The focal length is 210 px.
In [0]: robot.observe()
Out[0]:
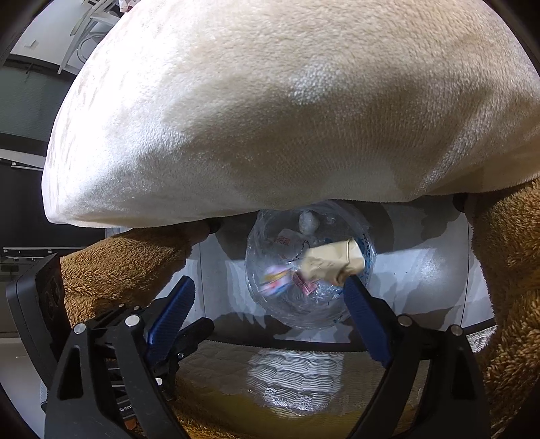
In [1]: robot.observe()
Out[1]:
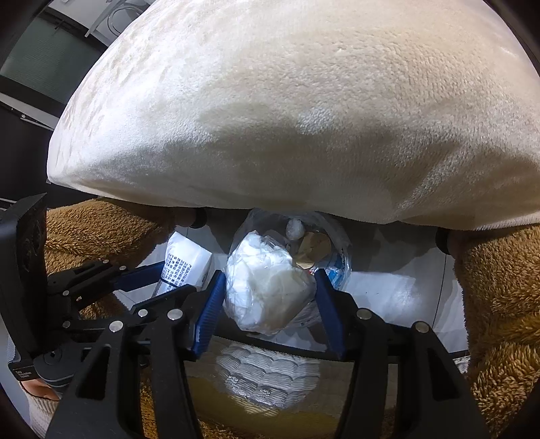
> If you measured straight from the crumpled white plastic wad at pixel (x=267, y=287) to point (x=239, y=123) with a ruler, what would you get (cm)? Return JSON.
{"estimate_cm": 8.6}
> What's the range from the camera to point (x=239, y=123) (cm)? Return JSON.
{"estimate_cm": 9.7}
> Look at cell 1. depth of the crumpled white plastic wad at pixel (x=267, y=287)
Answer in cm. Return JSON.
{"estimate_cm": 10.5}
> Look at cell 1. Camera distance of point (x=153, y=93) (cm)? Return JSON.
{"estimate_cm": 11.0}
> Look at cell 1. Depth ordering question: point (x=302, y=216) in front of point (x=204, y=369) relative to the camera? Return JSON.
{"estimate": false}
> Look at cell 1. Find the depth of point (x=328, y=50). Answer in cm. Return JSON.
{"estimate_cm": 6.5}
